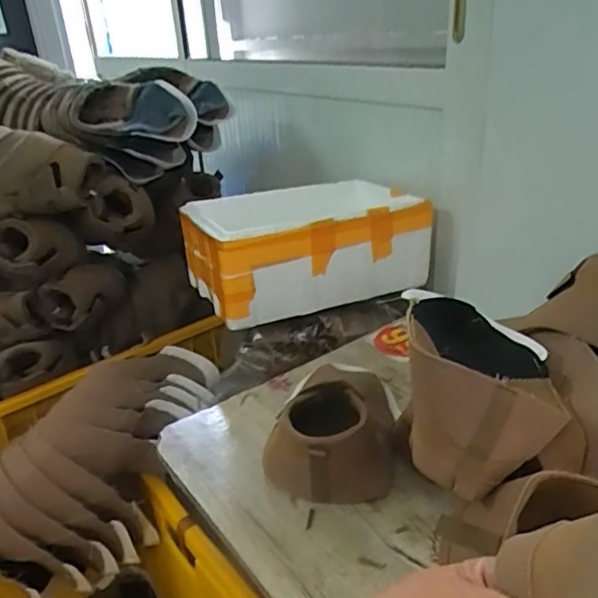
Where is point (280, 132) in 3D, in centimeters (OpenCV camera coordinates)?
(-5.4, -50.3, 172.9)

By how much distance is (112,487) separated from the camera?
842mm

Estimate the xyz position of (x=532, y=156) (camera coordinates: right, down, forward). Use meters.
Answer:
(0.390, -0.237, 0.933)

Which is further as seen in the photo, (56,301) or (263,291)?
(56,301)

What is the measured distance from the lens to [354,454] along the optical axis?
0.595 meters

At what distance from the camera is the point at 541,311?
0.726m

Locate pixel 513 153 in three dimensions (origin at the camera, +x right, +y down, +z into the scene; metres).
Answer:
(0.366, -0.247, 0.952)

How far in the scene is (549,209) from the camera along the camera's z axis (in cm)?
93.4

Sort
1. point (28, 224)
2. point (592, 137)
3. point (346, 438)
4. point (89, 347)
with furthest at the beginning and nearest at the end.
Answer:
1. point (89, 347)
2. point (28, 224)
3. point (592, 137)
4. point (346, 438)

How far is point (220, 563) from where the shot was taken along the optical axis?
30.47 inches

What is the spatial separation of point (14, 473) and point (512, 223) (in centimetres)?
89.2

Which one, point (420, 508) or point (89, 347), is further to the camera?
point (89, 347)

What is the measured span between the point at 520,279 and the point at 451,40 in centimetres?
43.2

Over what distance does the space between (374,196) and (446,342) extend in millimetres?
682

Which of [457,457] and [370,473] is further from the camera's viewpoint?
[370,473]

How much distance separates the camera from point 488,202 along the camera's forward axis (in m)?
1.013

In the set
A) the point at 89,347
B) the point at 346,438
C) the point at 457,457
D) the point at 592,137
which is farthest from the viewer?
the point at 89,347

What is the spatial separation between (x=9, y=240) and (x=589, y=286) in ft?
3.415

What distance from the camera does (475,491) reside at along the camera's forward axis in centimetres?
48.2

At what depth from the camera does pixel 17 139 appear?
3.616 feet

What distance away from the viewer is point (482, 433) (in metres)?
0.479

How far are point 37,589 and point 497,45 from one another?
1.079 metres

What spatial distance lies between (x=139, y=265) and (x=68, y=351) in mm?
269
